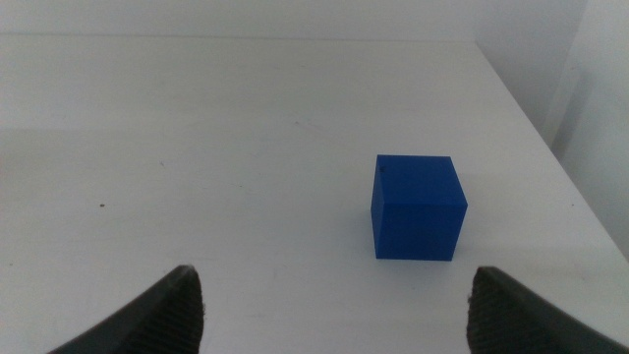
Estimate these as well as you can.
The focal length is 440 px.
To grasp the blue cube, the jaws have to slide right.
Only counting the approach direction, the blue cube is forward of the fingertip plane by 6.0 inches.
